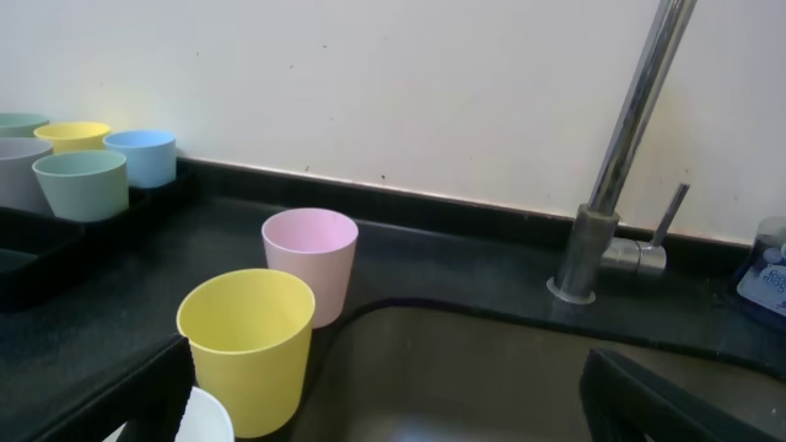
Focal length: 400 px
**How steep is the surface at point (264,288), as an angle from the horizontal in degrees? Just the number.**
72

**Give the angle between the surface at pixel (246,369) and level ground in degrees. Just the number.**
88

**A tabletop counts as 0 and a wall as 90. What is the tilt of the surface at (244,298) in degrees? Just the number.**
76

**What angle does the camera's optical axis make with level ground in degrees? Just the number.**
26

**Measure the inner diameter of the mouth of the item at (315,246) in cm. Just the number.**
6

